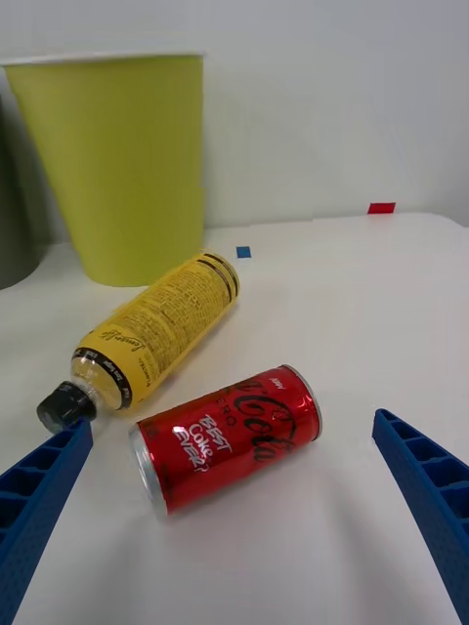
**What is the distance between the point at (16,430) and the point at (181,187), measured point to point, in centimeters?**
Around 28.2 centimeters, point to point.

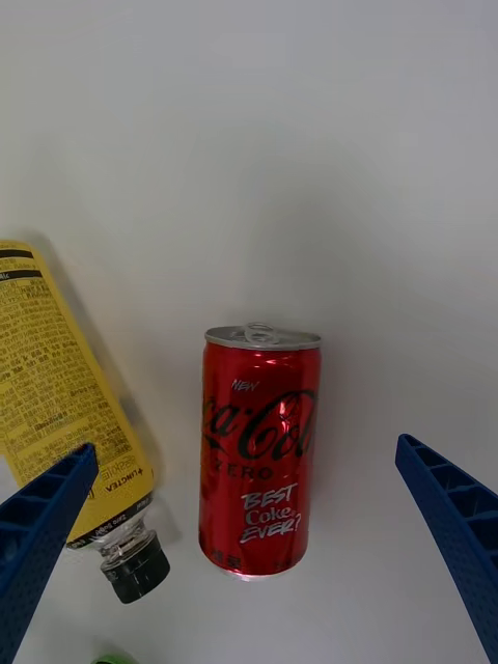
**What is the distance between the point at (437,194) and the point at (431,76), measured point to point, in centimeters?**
Around 4.9 centimeters, point to point.

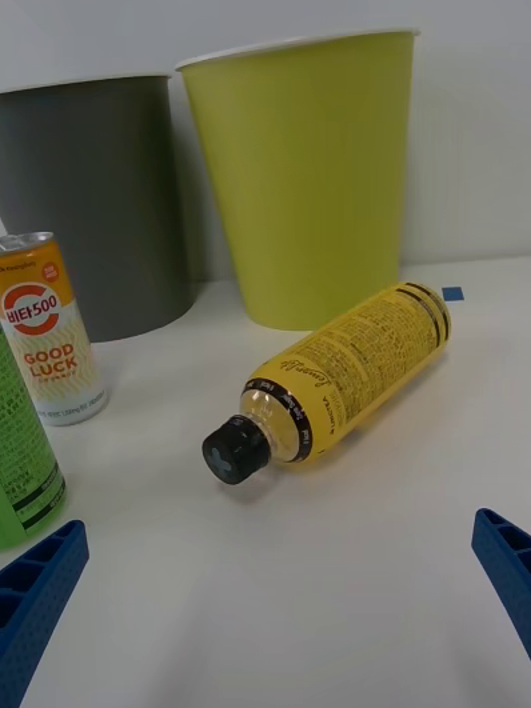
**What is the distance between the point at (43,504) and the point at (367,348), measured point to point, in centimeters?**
Around 20.6 centimeters, point to point.

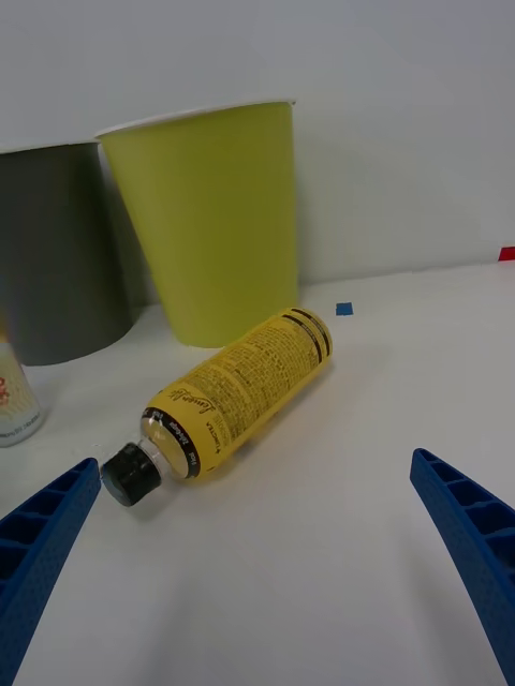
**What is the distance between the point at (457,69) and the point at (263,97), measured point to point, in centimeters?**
Around 21.8 centimeters, point to point.

